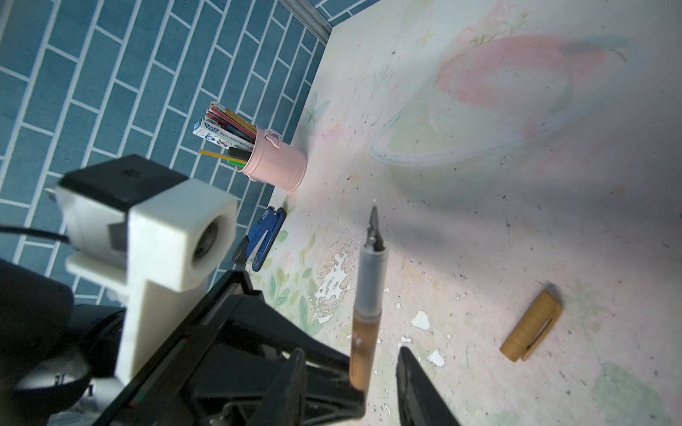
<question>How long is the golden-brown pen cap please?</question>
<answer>At its longest, the golden-brown pen cap measures roughly 5.6 cm.</answer>
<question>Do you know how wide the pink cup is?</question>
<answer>The physical width of the pink cup comes out to 11.1 cm.</answer>
